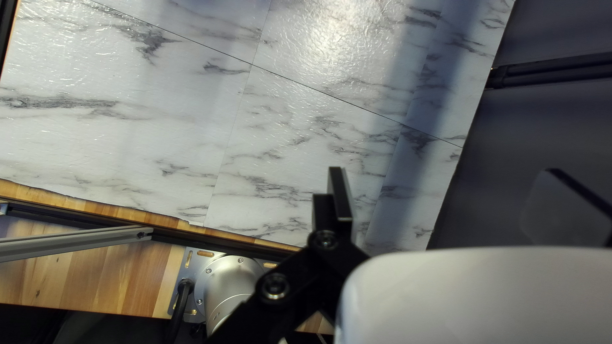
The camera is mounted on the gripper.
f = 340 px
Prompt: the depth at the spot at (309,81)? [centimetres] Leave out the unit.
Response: 57.2

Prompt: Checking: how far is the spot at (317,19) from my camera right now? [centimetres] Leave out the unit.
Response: 55.8

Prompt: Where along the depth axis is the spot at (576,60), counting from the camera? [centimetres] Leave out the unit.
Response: 55.7

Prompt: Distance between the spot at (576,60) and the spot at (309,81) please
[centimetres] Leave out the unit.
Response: 44.4

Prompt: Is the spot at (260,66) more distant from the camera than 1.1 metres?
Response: No

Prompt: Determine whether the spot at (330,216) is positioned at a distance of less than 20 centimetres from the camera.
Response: Yes

